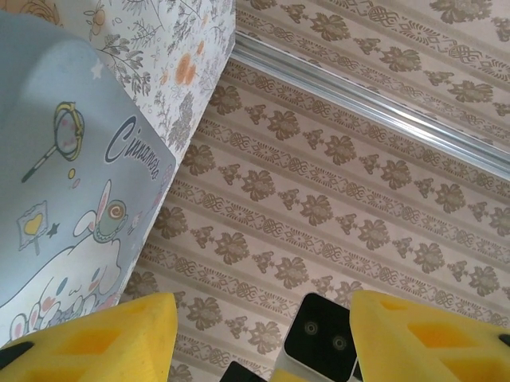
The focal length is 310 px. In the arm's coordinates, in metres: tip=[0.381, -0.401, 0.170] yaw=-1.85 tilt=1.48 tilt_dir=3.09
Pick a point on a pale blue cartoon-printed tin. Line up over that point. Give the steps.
Pale blue cartoon-printed tin: at (88, 169)
Spot straight below the gripper: (24, 219)
Gap right in the picture ≈ 0.013 m
Gap up in the picture ≈ -0.026 m (measured in the arm's xy plane; from this camera angle, the point appears above the landing spot)
Picture right, in the arm's axes = (cos(yaw), sin(yaw)) = (cos(-1.85), sin(-1.85)) = (-0.276, -0.961)
Picture up, in the arm's axes = (-sin(yaw), cos(yaw)) = (0.961, -0.276)
Move = gap right * picture right + gap up * picture up = 0.013 * (-0.276, -0.961) + (-0.026) * (0.961, -0.276) = (-0.029, -0.005) m
Goal = tip + move = (0.381, -0.401) + (-0.029, -0.005) = (0.352, -0.406) m
Length of the move = sqrt((-0.029)^2 + (-0.005)^2) = 0.029 m
Lined up before the move (within 0.02 m)? 0.029 >= 0.02, so no
